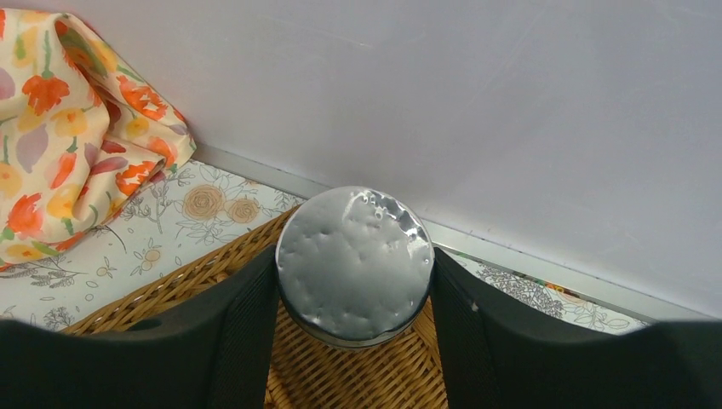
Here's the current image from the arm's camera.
Prompt: Let's figure out how wide the silver-lidded jar is.
Response: Roughly 5.2 cm.

Prompt: What is the Euclidean distance between the silver-lidded jar at <354, 250> and the wicker tray at <386, 375>?
Response: I get 19.6 cm.

Prompt: Which of these two is further from the camera: the wicker tray, the silver-lidded jar?
Response: Farther: the wicker tray

